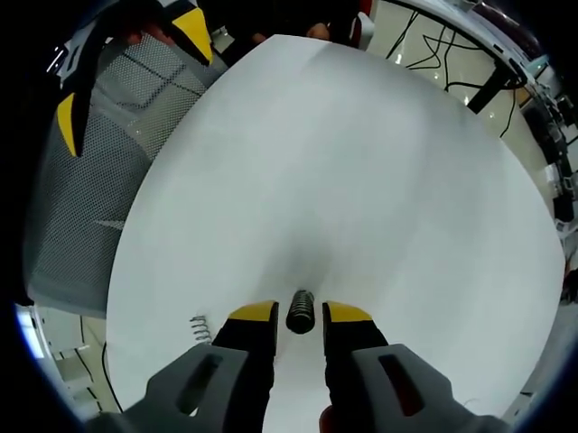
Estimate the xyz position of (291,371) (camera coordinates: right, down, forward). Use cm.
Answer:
(-0.4, 13.5, 13.2)

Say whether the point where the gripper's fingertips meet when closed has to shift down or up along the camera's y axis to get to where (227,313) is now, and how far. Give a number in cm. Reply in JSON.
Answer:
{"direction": "down", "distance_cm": 1.9}

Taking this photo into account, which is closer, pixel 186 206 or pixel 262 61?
pixel 186 206

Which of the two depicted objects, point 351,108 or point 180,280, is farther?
point 351,108

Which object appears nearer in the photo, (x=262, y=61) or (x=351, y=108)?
(x=351, y=108)

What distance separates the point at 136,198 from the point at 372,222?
0.853 ft

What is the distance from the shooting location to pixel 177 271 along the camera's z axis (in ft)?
0.503

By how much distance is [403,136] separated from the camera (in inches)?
6.63

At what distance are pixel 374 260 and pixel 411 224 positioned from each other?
0.163 feet

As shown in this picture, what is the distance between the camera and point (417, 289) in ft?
0.460

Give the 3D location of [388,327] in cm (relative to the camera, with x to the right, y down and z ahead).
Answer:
(8.2, 9.4, 13.6)

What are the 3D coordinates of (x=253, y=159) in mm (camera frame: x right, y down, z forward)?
(-40, -57, 170)

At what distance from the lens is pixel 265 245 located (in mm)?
154

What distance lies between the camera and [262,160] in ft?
0.555

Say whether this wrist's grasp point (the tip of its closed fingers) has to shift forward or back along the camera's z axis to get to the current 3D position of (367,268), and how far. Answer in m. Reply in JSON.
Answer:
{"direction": "forward", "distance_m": 0.021}

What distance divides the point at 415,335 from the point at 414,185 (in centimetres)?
14.6

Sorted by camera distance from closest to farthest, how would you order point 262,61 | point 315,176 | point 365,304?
point 365,304, point 315,176, point 262,61

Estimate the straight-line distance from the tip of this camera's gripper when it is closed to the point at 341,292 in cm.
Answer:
3.8

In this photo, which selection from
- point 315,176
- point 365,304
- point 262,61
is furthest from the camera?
point 262,61

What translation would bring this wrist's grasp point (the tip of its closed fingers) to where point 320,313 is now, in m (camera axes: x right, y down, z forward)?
(0.016, 0.014, 0.017)

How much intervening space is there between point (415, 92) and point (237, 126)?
0.243 meters

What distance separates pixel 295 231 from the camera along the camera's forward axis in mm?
155

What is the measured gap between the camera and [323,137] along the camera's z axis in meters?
0.171

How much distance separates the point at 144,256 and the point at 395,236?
0.253m

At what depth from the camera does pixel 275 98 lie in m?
0.184

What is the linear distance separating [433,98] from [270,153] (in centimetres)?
25.2

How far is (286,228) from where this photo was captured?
156mm
